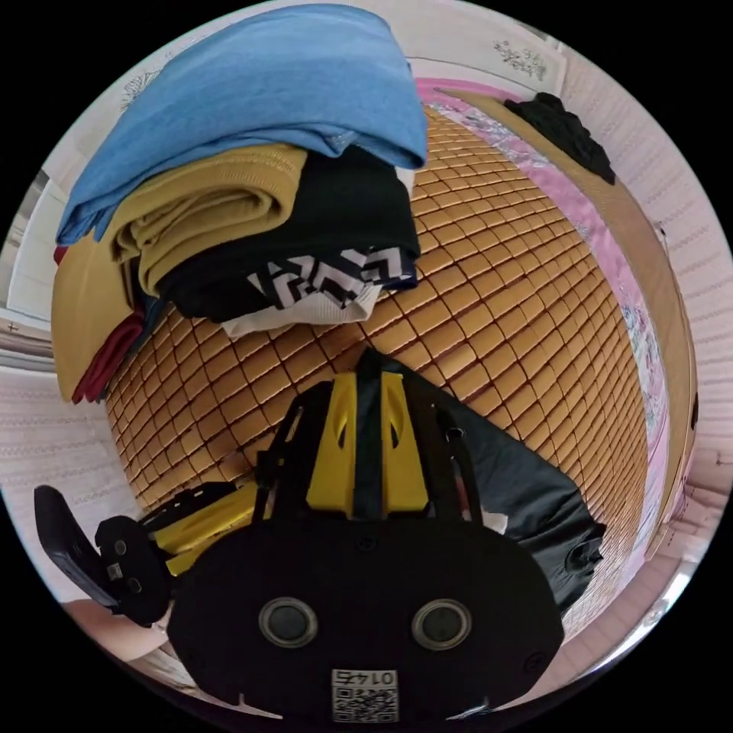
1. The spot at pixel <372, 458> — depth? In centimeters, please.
18.0 cm
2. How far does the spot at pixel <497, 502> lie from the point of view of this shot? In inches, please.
6.8 in
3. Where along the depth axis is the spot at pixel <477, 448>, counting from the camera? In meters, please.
0.177 m
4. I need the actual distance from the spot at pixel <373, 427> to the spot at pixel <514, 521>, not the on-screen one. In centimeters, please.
19.6 cm
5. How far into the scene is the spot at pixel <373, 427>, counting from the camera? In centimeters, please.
18.3 cm
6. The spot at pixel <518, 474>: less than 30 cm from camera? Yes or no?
yes
